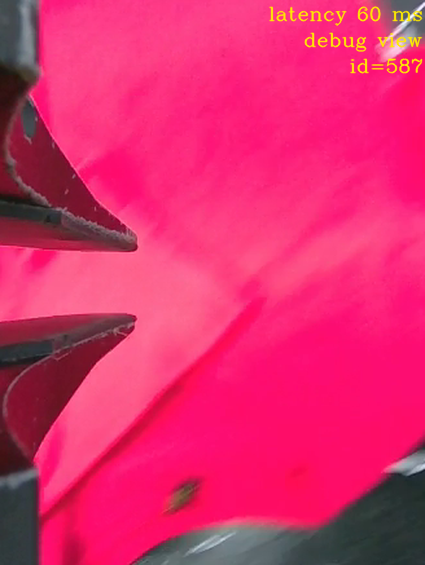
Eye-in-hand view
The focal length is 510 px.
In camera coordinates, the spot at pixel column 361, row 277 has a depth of 12 inches.
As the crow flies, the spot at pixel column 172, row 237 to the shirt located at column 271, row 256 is 3 inches.
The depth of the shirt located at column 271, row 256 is 13 inches.
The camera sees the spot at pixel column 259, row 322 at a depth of 12 inches.
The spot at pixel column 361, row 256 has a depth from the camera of 12 inches.
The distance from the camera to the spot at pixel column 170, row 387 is 12 inches.
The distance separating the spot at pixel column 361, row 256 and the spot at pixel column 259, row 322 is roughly 3 inches.
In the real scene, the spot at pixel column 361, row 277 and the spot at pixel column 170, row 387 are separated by 5 inches, point to point.
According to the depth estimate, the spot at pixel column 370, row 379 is 11 inches from the camera.
